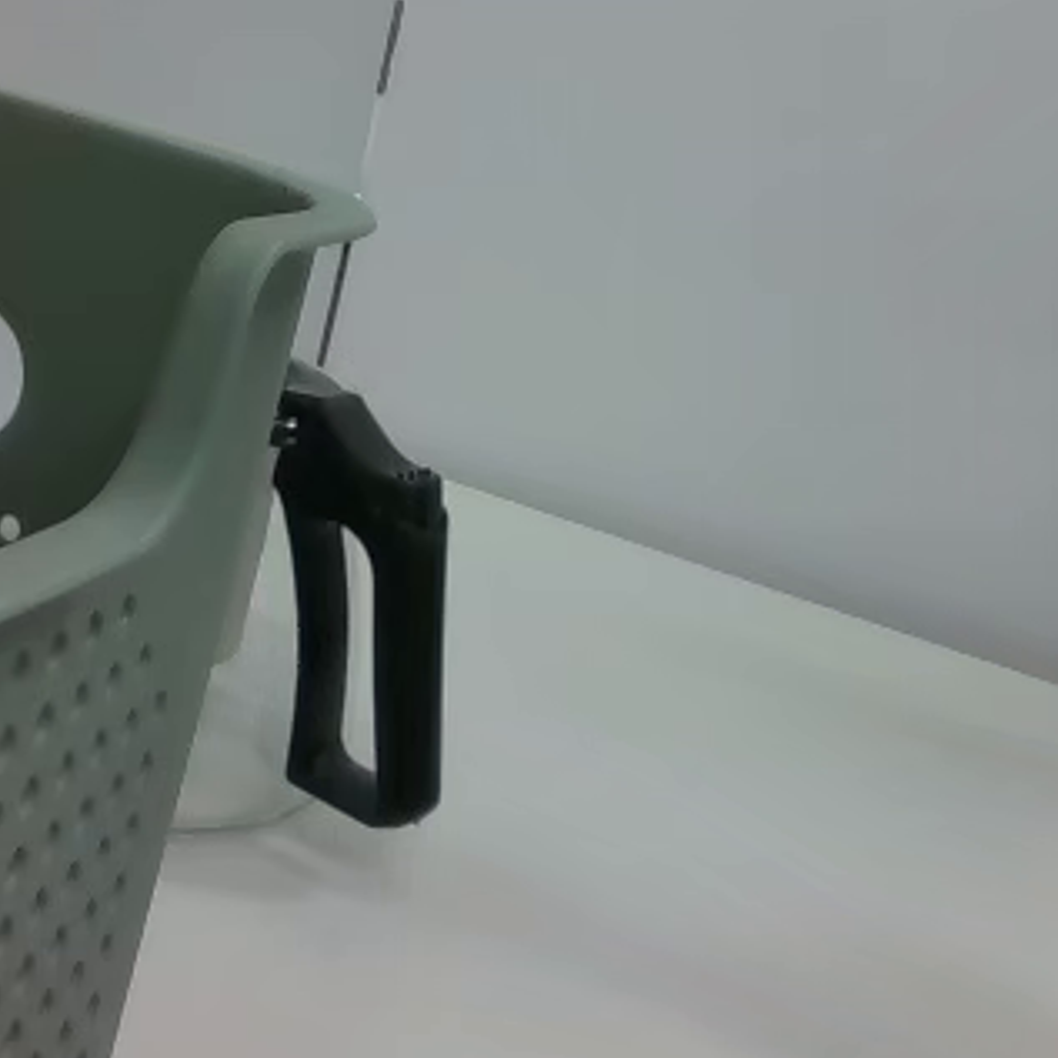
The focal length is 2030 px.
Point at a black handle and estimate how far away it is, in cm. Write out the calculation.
Location: (338, 468)
Opposite edges: (360, 402), (360, 822)
Span in the image = 822 - 402 = 420 px
Real span ≈ 10.9 cm
Depth = focal length × real span / span in the image = 2030 × 10.9 / 420 = 52.7 cm
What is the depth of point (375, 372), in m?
0.958
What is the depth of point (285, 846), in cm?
53.8
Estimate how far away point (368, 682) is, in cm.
57.9
